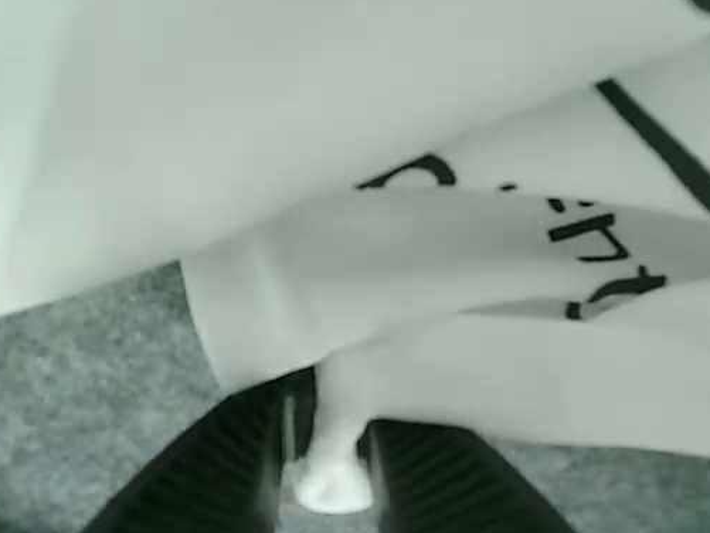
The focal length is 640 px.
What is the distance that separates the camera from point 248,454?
0.121m

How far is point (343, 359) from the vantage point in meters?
0.140

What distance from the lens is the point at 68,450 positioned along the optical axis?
0.136 metres

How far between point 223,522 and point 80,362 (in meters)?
0.046

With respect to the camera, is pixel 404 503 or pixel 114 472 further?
pixel 114 472

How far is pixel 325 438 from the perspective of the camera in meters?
0.140

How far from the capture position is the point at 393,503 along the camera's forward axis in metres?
0.113

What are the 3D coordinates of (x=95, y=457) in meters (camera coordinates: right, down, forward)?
(-0.055, 0.041, 0.137)

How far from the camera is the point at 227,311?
0.136m

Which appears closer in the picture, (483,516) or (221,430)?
(483,516)

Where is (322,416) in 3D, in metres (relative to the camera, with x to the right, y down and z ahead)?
(-0.007, 0.033, 0.140)

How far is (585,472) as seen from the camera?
0.147m

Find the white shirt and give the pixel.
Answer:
(508, 281)

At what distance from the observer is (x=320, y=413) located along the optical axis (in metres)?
0.140

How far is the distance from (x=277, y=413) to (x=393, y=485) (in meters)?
0.031

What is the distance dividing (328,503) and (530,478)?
1.86 inches

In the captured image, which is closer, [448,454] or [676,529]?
[448,454]

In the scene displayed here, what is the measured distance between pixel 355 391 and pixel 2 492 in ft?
0.261
